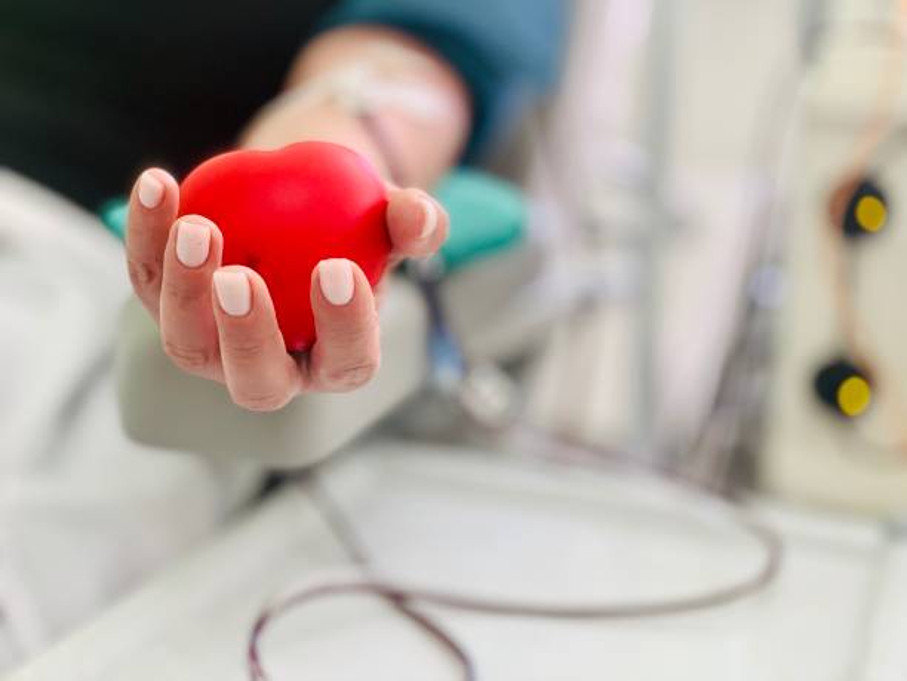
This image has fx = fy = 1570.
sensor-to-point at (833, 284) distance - 73 cm
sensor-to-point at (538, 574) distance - 69 cm
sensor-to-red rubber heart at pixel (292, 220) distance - 51 cm
